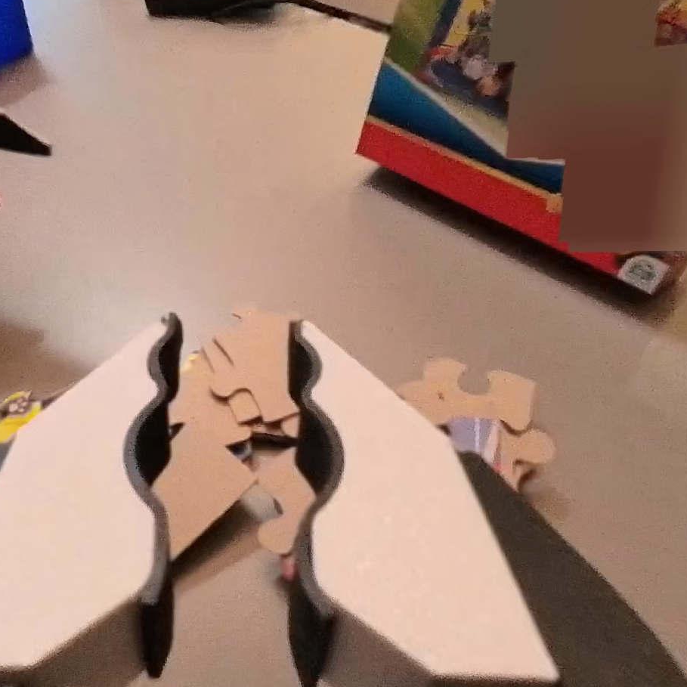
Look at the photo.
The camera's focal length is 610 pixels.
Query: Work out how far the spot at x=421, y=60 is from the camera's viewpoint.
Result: ~34.3 centimeters.
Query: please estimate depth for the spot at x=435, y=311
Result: ~31.2 centimeters.
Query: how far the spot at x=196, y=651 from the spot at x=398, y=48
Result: ~31.3 centimeters.
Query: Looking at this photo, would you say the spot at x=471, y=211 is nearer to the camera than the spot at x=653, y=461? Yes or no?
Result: No.
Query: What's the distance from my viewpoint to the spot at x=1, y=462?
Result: ~8.1 centimeters.
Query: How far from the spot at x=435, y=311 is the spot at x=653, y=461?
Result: ~11.1 centimeters.
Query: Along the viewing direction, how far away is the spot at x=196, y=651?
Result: ~19.3 centimeters.
